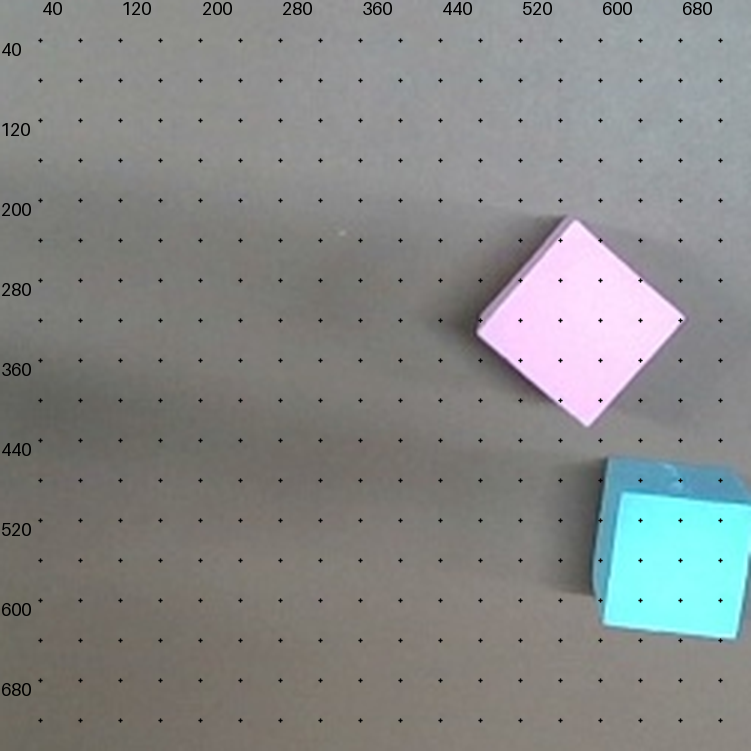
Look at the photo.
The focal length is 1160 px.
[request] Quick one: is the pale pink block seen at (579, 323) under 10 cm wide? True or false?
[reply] True.
